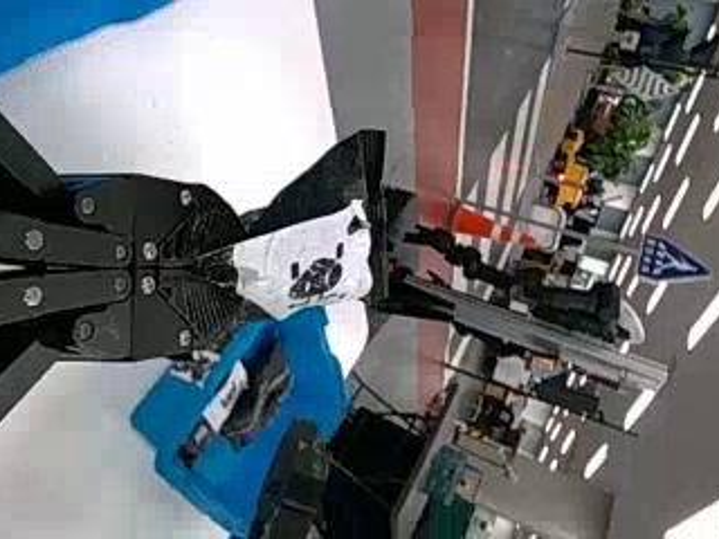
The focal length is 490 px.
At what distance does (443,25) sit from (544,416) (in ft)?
24.738

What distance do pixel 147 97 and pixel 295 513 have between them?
1.119ft

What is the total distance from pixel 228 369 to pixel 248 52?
0.293m

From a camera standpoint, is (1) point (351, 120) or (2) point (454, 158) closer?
(1) point (351, 120)

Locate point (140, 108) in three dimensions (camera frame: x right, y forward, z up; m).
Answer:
(-0.164, 0.377, 0.121)

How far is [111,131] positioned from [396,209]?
1.813 meters

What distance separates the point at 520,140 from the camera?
234.97 inches

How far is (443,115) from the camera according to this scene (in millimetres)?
3319

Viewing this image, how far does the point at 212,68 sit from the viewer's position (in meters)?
0.422

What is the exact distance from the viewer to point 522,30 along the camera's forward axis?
175.02 inches

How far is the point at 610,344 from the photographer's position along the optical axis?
1883mm

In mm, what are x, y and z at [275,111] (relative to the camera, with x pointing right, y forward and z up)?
(-87, 514, 166)

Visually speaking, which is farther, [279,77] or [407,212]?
[407,212]

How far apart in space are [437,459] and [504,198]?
4.286 m

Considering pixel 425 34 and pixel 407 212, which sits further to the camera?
pixel 425 34

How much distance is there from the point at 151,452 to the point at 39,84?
0.358 meters

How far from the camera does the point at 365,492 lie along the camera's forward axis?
2.725m

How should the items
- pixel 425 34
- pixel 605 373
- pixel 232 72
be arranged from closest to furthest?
pixel 232 72 → pixel 605 373 → pixel 425 34

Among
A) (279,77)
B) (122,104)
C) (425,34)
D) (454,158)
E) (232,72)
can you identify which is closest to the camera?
(122,104)

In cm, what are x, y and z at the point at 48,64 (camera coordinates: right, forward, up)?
(-19.1, 31.3, 12.7)

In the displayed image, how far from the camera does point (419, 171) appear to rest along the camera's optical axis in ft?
10.634

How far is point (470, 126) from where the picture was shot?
393.8cm

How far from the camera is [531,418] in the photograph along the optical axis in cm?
852.6
